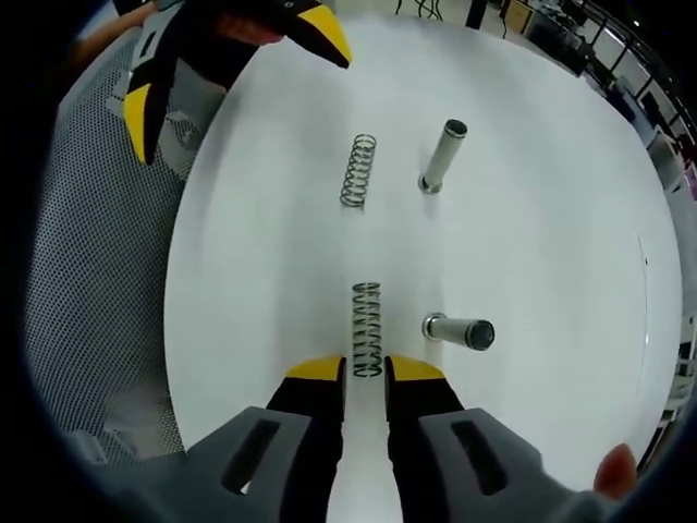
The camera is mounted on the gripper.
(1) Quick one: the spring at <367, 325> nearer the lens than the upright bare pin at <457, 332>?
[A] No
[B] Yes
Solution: [A] No
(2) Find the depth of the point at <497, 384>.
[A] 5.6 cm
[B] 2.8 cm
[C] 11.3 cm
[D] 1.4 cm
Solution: [C] 11.3 cm
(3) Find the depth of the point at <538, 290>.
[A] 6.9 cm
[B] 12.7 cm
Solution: [B] 12.7 cm
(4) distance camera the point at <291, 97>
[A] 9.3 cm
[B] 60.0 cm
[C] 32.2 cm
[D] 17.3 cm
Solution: [D] 17.3 cm
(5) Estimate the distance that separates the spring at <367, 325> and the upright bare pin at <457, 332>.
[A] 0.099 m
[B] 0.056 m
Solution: [B] 0.056 m
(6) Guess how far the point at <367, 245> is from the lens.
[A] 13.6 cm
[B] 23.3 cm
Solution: [A] 13.6 cm
